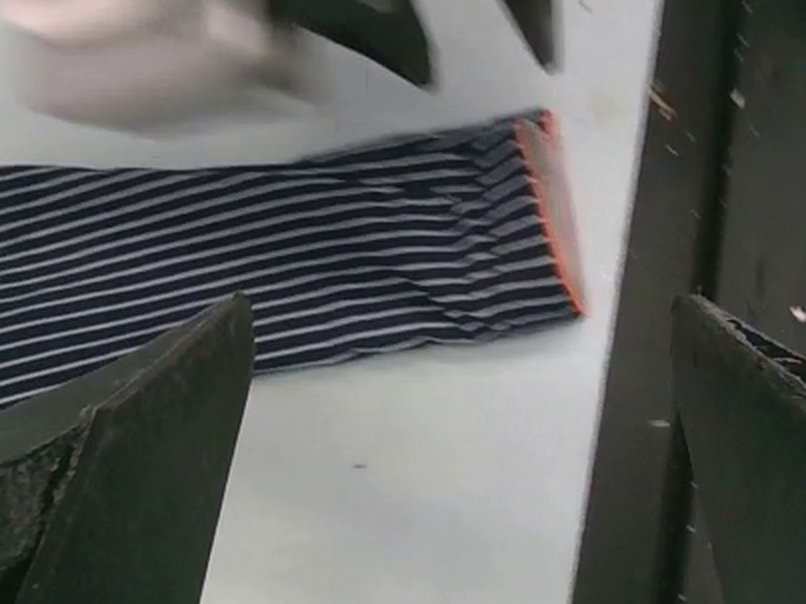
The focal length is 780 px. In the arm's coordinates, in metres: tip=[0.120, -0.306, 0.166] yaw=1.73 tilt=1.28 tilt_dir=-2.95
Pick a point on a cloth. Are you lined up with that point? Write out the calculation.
Cloth: pixel (411, 241)
Where the gripper would land if it went straight down: (505, 430)
Offset right in the image ≈ -0.031 m
Offset up in the image ≈ 0.065 m
Image right, in the arm's axes = (cos(yaw), sin(yaw)) = (cos(1.73), sin(1.73)) = (-0.159, 0.987)
Image up, in the arm's axes = (-sin(yaw), cos(yaw)) = (-0.987, -0.159)
Move = offset right × image right + offset up × image up = -0.031 × (-0.159, 0.987) + 0.065 × (-0.987, -0.159) = (-0.059, -0.041) m
Target = tip + move = (0.120, -0.306) + (-0.059, -0.041) = (0.061, -0.347) m
Length of the move = √((-0.059)² + (-0.041)²) = 0.072 m
Lined up (within 0.02 m)? 0.072 ≥ 0.02, so no
